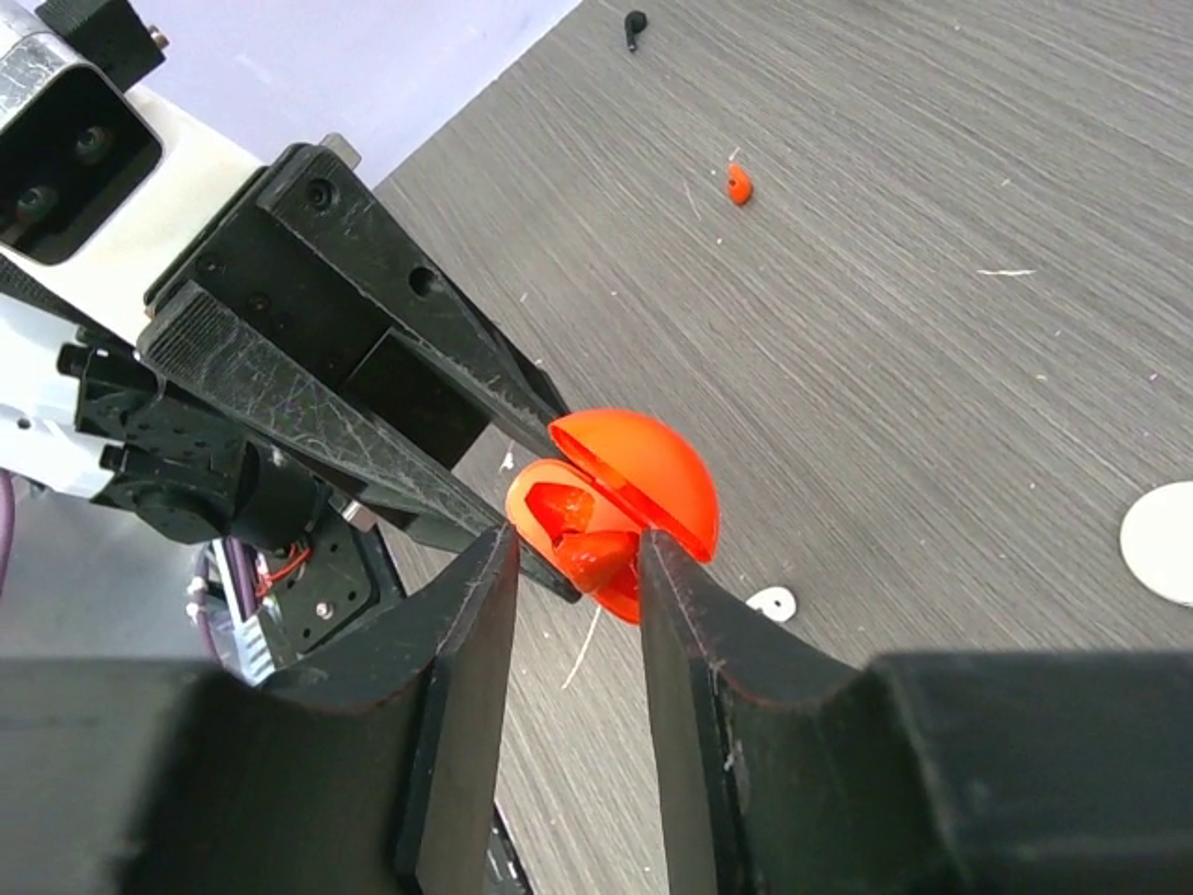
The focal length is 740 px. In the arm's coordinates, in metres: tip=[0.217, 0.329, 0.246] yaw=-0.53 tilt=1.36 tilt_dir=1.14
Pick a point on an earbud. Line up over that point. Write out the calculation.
Earbud: pixel (601, 554)
Going straight down, the gripper lands at: (785, 700)
Gap right in the picture ≈ -0.002 m
Gap up in the picture ≈ 0.003 m
Picture right, in the arm's axes = (cos(yaw), sin(yaw)) = (cos(-0.53), sin(-0.53)) = (0.863, -0.506)
Picture up, in the arm's axes = (-sin(yaw), cos(yaw)) = (0.506, 0.863)
Move = gap right * picture right + gap up * picture up = -0.002 * (0.863, -0.506) + 0.003 * (0.506, 0.863) = (0.000, 0.004) m
Target = tip + move = (0.217, 0.329) + (0.000, 0.004) = (0.217, 0.333) m
Distance to move = sqrt(0.000^2 + 0.004^2) = 0.004 m
Lined up before moving (within 0.02 m)? 0.004 < 0.02, so yes
